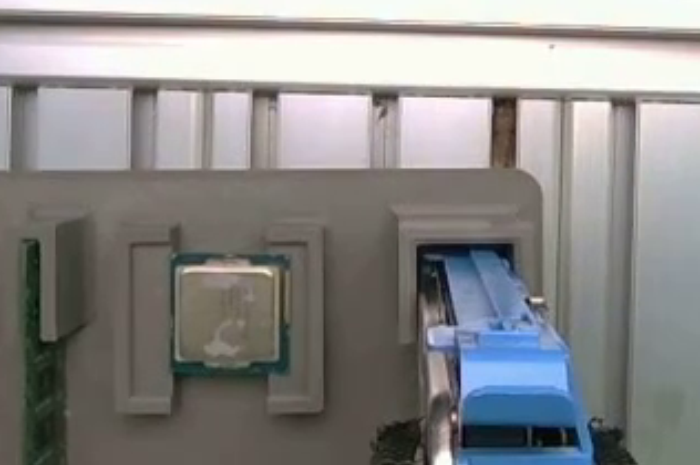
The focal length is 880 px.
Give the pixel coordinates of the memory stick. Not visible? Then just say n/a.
(43, 424)
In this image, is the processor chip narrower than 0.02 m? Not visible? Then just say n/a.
no
